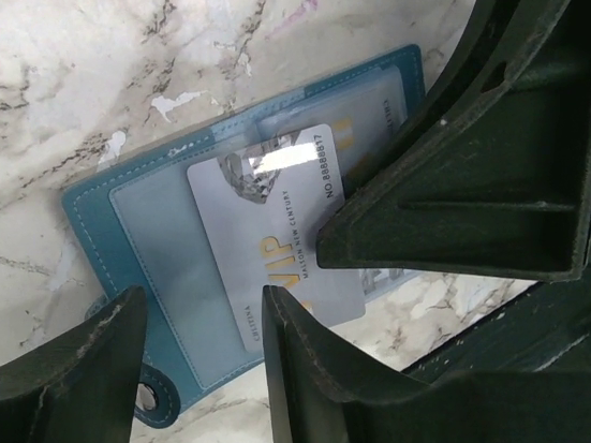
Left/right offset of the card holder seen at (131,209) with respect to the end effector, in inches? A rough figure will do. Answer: Left by 1 inch
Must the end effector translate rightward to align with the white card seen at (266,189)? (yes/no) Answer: Yes
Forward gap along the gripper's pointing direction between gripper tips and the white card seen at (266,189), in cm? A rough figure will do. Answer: 4 centimetres
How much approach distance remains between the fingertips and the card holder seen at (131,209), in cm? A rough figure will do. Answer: 3 centimetres
